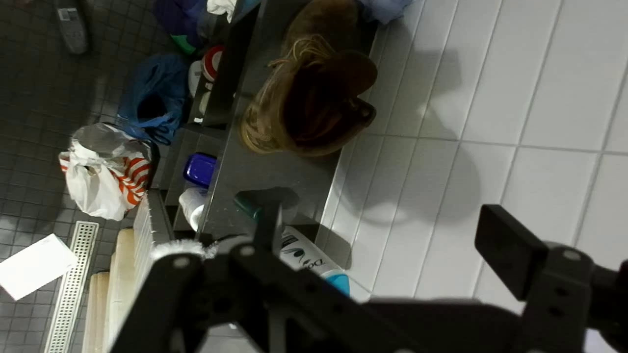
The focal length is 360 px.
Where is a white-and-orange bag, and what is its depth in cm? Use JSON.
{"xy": [95, 184], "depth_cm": 115.6}
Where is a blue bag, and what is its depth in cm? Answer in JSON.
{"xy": [166, 81], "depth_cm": 112.5}
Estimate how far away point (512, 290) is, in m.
0.13
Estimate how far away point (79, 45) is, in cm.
118.5
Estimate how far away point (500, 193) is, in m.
0.37
